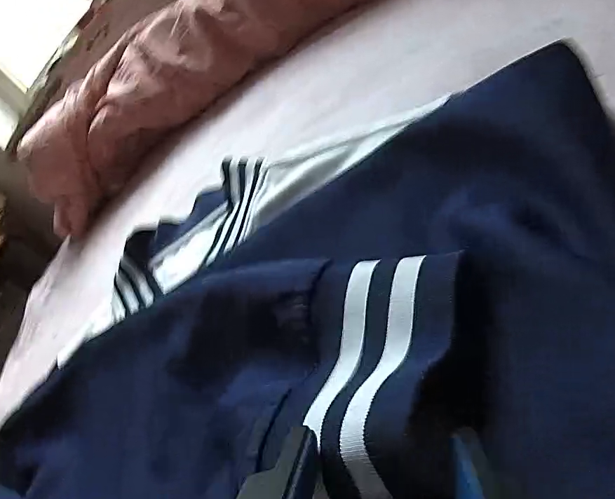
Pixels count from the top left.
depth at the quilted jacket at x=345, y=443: No quilted jacket in this image.
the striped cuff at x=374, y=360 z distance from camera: 13.3cm.
